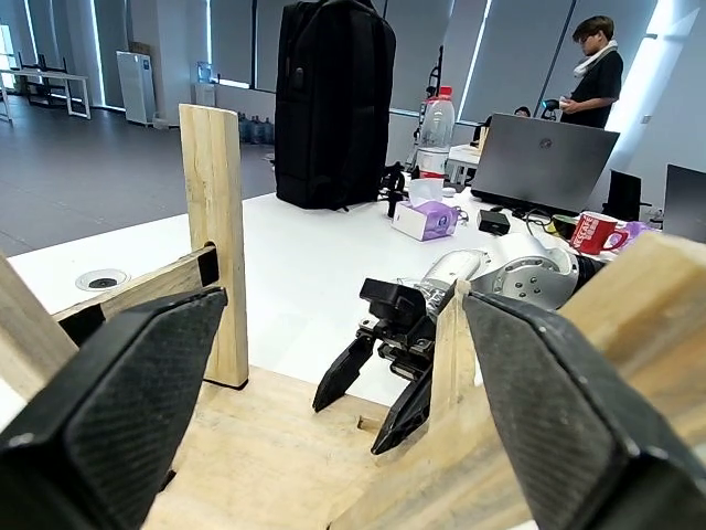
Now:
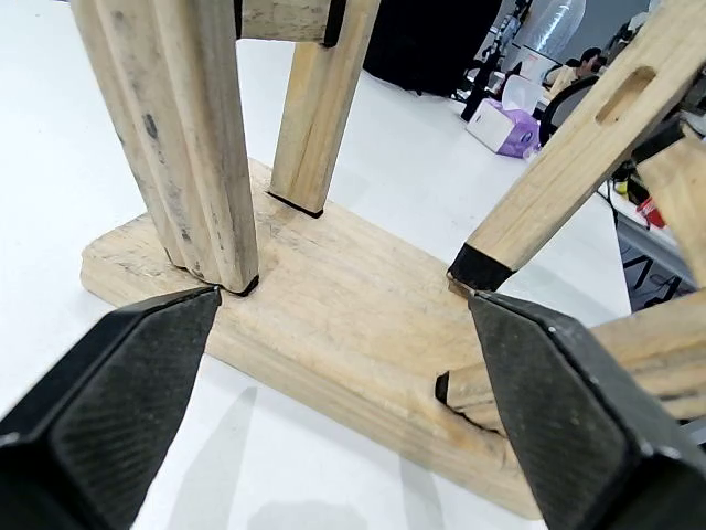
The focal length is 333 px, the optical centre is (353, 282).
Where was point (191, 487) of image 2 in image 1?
out of view
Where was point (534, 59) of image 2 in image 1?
[430, 157]
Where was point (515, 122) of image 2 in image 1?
[426, 214]
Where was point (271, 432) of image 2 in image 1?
out of view
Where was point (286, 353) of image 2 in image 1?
out of view
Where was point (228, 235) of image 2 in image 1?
hidden
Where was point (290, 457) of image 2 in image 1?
out of view
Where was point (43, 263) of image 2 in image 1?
hidden
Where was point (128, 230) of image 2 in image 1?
hidden
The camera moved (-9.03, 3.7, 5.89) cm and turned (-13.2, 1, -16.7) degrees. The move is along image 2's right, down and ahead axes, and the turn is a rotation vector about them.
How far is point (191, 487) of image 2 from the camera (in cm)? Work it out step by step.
In image 1: out of view, so can't triangulate
Depth ≈ 12.2 cm
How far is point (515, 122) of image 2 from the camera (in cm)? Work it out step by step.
In image 1: (426, 214)
Lens distortion: small
Without the rotation = (426, 214) rotated by (13.2, -1, 16.7) degrees = (454, 156)
Disparity in x = 454 - 515 = -61 px
Pixels from centre = 454 - 353 = 101 px
Depth = (focal length · move right - pixels from centre · move ahead) / disparity = (333 · (-9.03) - 101 · 5.89) / (-61) = (-3006.99 - 594.89) / (-61) = -3601.88 / (-61) = 59.0 cm
